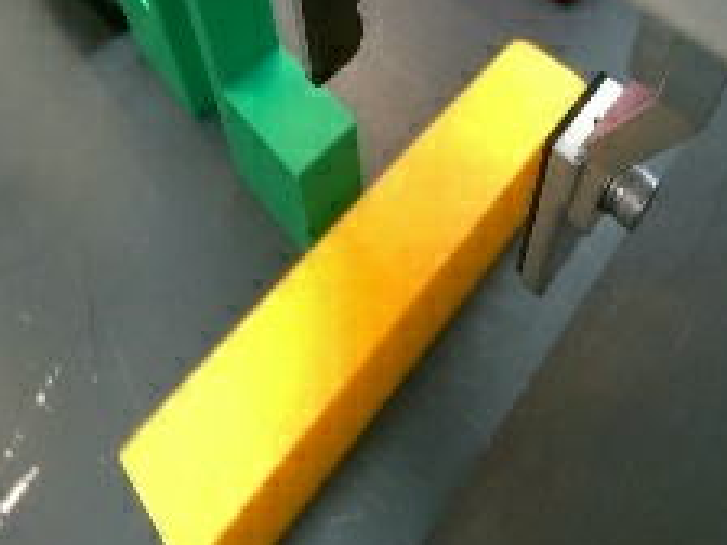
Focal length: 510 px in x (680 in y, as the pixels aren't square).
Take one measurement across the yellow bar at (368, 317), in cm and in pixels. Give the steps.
Real span ~ 5.0 cm
Edge pixels: (299, 264), (417, 355)
Span in pixels = sqrt((417 - 299)**2 + (355 - 264)**2) = 149 px
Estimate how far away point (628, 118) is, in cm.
9.0
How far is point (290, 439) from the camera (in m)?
0.150
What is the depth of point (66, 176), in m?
0.249
